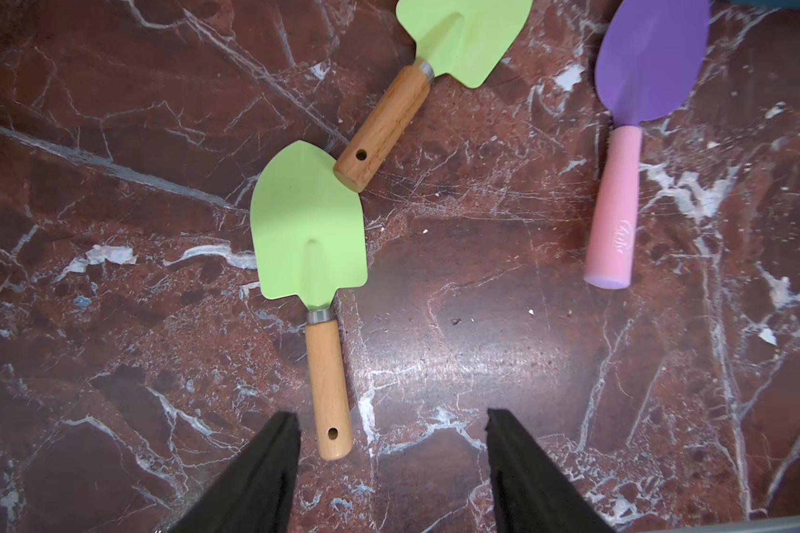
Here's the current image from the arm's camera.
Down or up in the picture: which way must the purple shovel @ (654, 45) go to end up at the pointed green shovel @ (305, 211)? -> Down.
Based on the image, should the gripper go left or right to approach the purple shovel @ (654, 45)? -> Right.
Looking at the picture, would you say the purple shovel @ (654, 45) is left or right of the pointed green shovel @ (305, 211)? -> Right.
